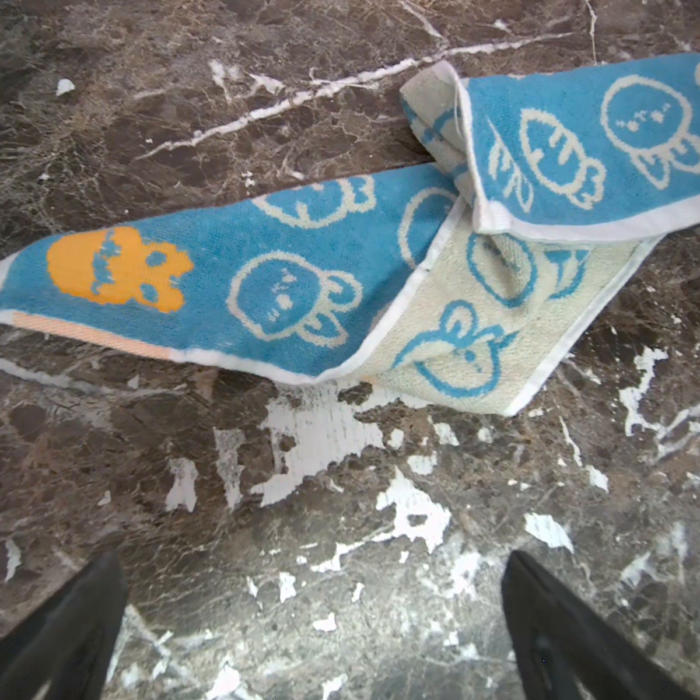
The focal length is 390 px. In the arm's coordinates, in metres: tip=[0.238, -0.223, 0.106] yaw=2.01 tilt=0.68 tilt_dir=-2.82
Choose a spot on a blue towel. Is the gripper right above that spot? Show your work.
Blue towel: at (248, 284)
Where the gripper would land: (286, 506)
Gap right in the picture ≈ -0.019 m
Gap up in the picture ≈ 0.096 m
Picture right, in the arm's axes = (cos(yaw), sin(yaw)) = (cos(2.01), sin(2.01)) = (-0.425, 0.905)
Picture up, in the arm's axes = (-sin(yaw), cos(yaw)) = (-0.905, -0.425)
Move = gap right × picture right + gap up × picture up = -0.019 × (-0.425, 0.905) + 0.096 × (-0.905, -0.425) = (-0.079, -0.058) m
Target = tip + move = (0.238, -0.223) + (-0.079, -0.058) = (0.159, -0.281) m
Length of the move = √((-0.079)² + (-0.058)²) = 0.098 m
Lined up (within 0.02 m)? 0.098 ≥ 0.02, so no
